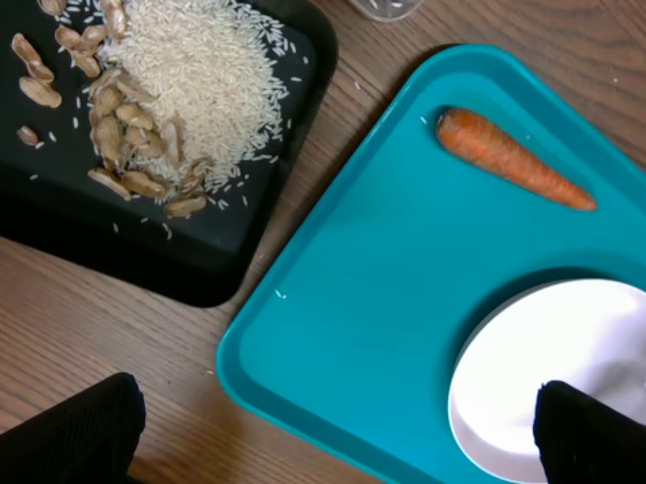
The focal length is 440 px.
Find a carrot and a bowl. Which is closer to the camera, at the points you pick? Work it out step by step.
Carrot: pixel (471, 139), depth ≈ 26.8 cm
Bowl: pixel (586, 334), depth ≈ 34.4 cm
Comparison: 26.8 < 34.4
Answer: carrot
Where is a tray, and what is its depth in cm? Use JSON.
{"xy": [424, 241], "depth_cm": 31.3}
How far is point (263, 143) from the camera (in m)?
0.278
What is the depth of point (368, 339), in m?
0.335
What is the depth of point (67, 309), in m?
0.308
